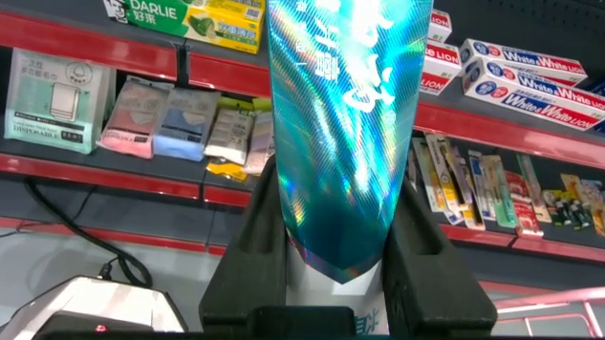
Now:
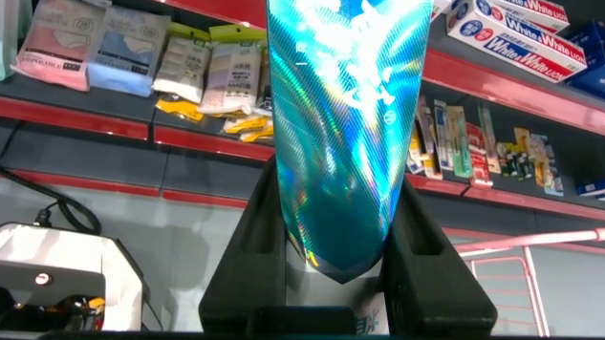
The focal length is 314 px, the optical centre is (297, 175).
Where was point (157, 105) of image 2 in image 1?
[207, 168]
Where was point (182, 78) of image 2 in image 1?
[229, 144]
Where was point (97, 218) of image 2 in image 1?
[149, 272]
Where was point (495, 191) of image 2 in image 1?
[548, 242]
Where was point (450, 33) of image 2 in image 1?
[467, 93]
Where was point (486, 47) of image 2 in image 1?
[504, 102]
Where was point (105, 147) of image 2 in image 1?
[161, 206]
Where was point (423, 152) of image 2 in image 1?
[461, 202]
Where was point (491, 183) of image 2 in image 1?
[542, 233]
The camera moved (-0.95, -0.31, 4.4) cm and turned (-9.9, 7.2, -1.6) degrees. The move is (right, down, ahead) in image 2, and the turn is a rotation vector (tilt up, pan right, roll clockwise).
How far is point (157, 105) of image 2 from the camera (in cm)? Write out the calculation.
In image 1: (207, 168)
Lens distortion: small
Corrected for the turn = (207, 168) rotated by (9.9, -7.2, 1.6) degrees = (161, 108)
Disparity in x = 161 - 157 = 4 px, too small to triangulate
Depth ≈ 70.1 cm
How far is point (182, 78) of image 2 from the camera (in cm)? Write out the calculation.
In image 1: (229, 144)
Lens distortion: small
Corrected for the turn = (229, 144) rotated by (9.9, -7.2, 1.6) degrees = (185, 83)
Disparity in y = 83 - 78 = 5 px, too small to triangulate
Depth ≈ 69.0 cm
